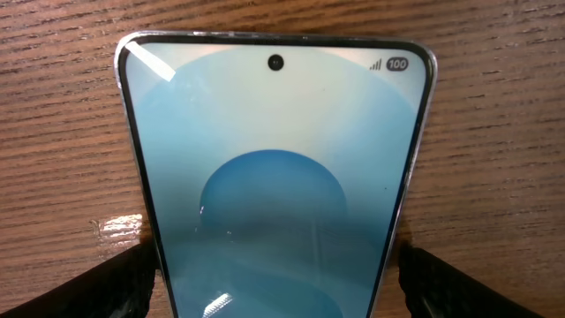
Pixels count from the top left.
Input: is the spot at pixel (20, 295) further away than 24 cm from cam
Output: no
